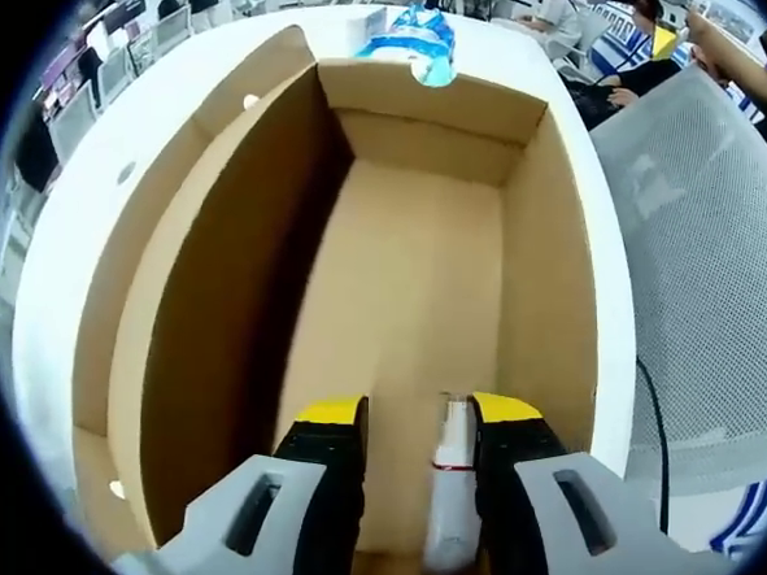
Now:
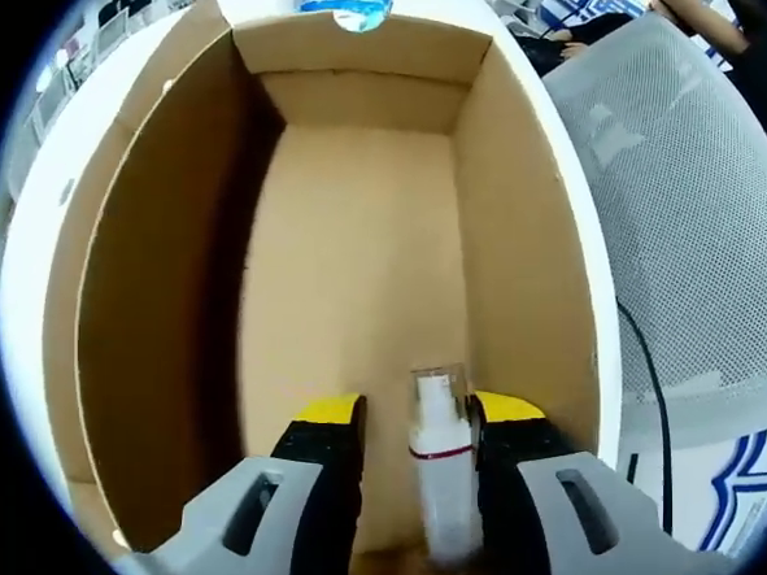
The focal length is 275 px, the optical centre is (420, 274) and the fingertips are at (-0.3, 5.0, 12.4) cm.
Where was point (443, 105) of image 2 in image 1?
[498, 161]
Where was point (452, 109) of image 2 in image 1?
[506, 165]
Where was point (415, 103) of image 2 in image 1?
[474, 156]
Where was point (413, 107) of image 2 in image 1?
[472, 159]
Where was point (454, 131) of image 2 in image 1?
[506, 185]
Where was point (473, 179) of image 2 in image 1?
[517, 231]
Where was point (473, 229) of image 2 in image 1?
[513, 277]
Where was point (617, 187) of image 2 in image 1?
[652, 241]
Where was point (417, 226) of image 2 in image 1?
[463, 267]
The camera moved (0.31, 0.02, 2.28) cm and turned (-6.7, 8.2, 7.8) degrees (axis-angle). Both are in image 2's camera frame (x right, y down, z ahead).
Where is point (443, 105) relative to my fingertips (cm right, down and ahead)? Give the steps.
In image 1: (498, 161)
Lens distortion: too large to triangulate
Estimated depth ≈ 15.9 cm
Right of the camera ≈ 1.5 cm
Down from the camera ≈ -11.4 cm
Offset = (right, down, depth) − fingertips = (1.5, -11.4, 15.9) − (-0.3, 5.0, 12.4) = (1.8, -16.4, 3.5) cm
If I closed now, would that point be between the fingertips? no
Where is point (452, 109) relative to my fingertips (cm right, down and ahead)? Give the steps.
In image 1: (506, 165)
Lens distortion: too large to triangulate
Estimated depth ≈ 16.2 cm
Right of the camera ≈ 2.2 cm
Down from the camera ≈ -11.2 cm
Offset = (right, down, depth) − fingertips = (2.2, -11.2, 16.2) − (-0.3, 5.0, 12.4) = (2.5, -16.2, 3.8) cm
If I closed now, would that point be between the fingertips? no
